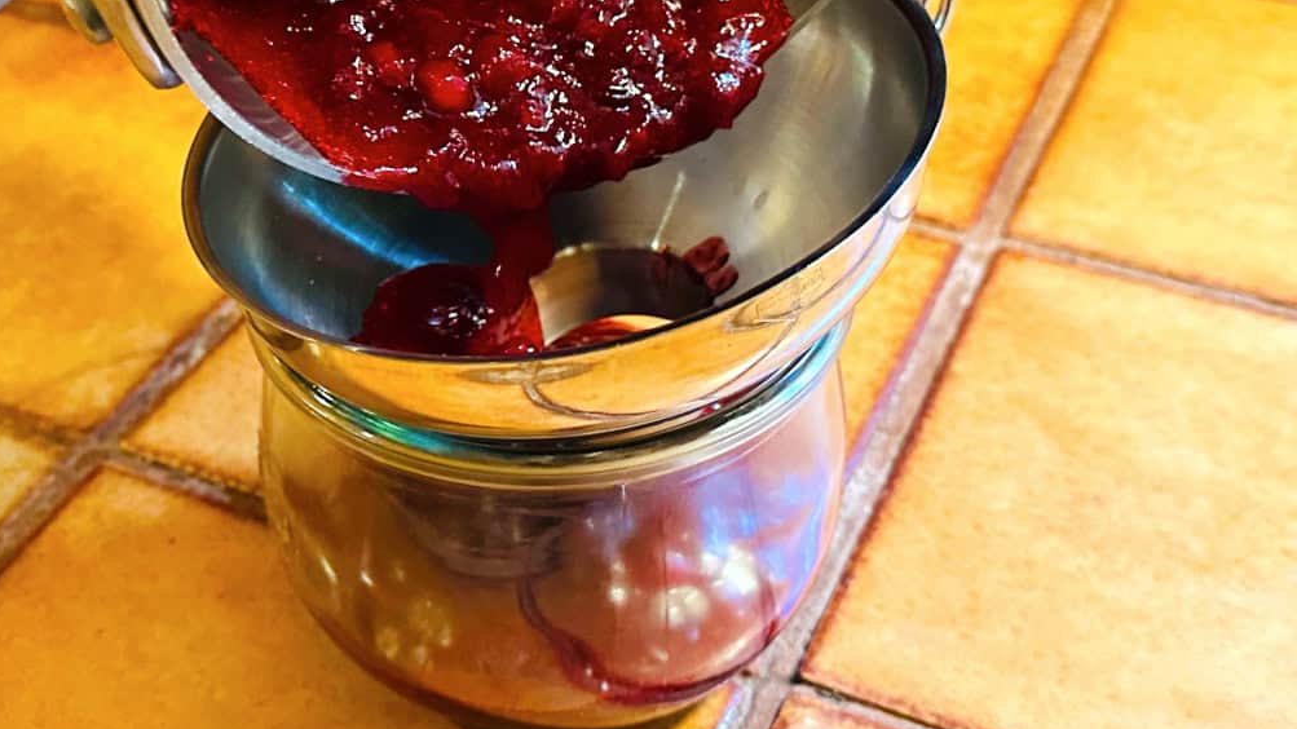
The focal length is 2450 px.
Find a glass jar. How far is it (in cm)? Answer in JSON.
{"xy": [555, 543], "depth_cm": 42.5}
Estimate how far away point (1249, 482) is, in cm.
50.4
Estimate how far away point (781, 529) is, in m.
0.45
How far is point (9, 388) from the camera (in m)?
0.55
